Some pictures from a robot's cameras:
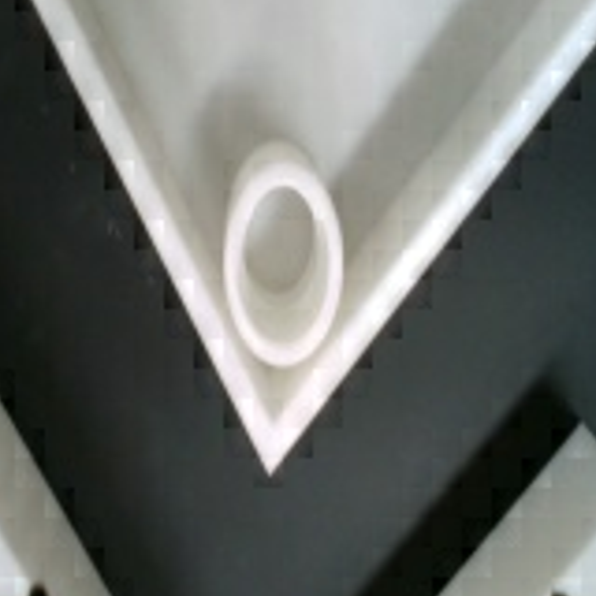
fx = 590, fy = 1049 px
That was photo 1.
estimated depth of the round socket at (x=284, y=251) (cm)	18
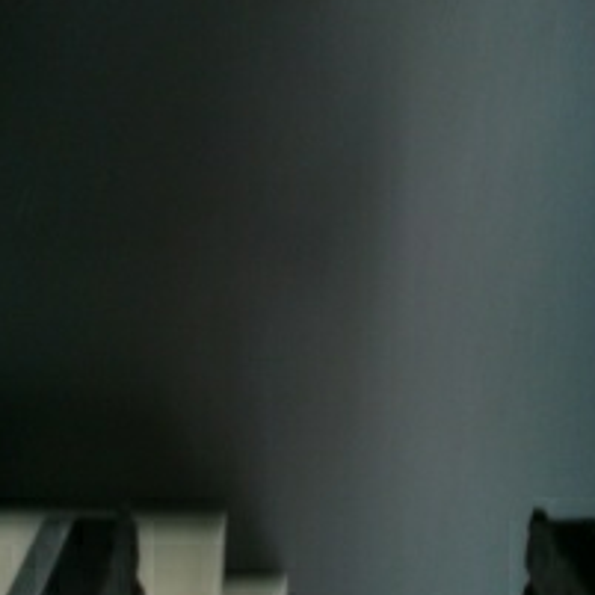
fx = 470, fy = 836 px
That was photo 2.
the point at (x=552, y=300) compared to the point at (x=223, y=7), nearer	point at (x=223, y=7)
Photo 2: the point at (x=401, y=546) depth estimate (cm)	16
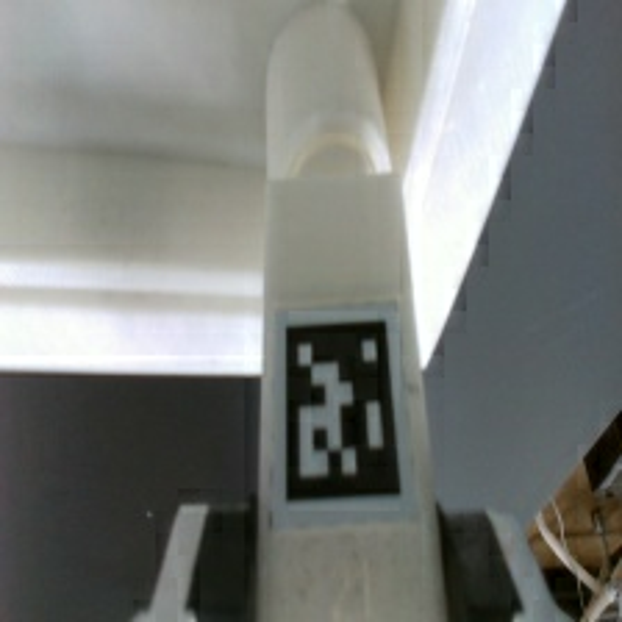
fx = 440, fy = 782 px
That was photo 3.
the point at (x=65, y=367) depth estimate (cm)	14
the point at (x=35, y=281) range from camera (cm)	12
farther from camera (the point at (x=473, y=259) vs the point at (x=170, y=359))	point at (x=473, y=259)
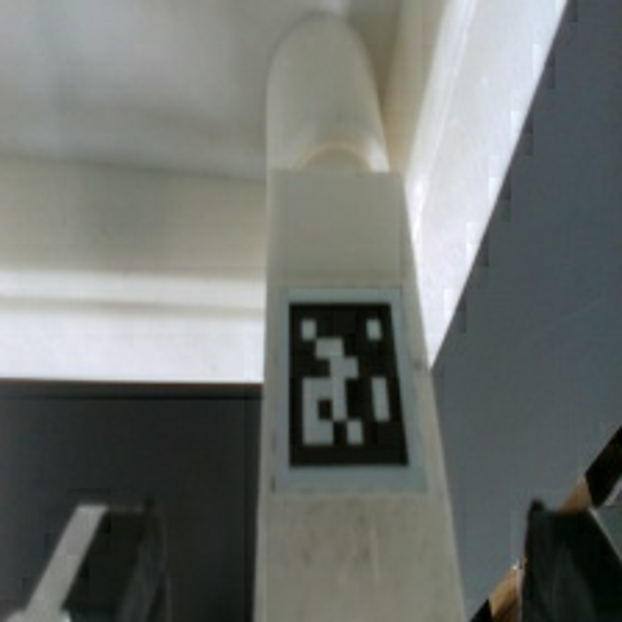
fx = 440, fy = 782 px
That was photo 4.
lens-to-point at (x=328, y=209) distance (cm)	10
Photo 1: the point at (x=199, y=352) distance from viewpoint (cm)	19
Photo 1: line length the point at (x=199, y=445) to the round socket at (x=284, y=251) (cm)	5
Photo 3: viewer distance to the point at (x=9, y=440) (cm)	21
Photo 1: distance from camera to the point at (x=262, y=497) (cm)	20
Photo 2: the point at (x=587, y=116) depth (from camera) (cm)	14
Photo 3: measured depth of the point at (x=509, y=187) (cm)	16
